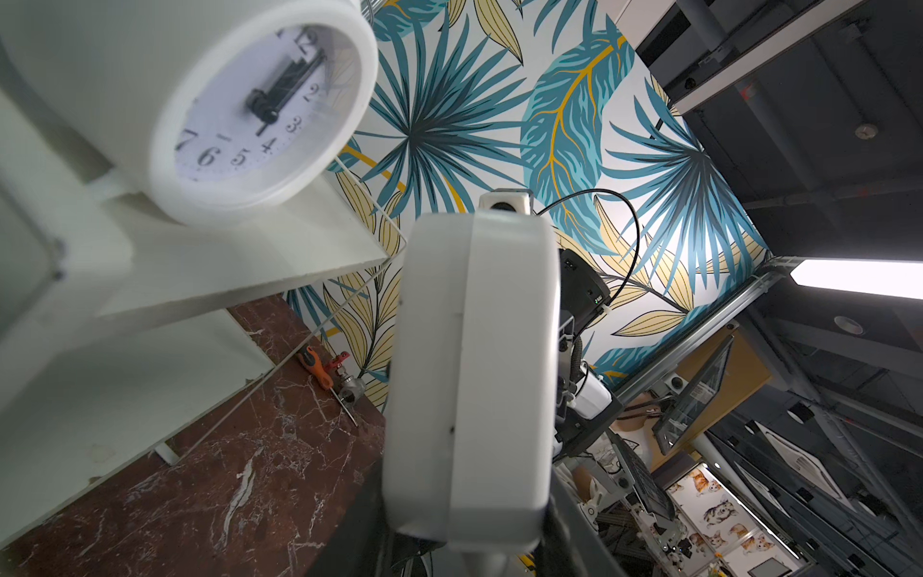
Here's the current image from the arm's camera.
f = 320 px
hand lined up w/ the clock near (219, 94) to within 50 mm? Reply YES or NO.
NO
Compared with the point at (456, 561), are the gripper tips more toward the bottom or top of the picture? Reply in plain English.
The gripper tips are nearer the top of the picture than the point at (456, 561).
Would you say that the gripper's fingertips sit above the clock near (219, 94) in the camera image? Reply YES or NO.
NO.
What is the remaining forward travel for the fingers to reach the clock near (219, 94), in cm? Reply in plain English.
Along where the gripper points, the separation between its tips and the clock near (219, 94) is 4.6 cm.
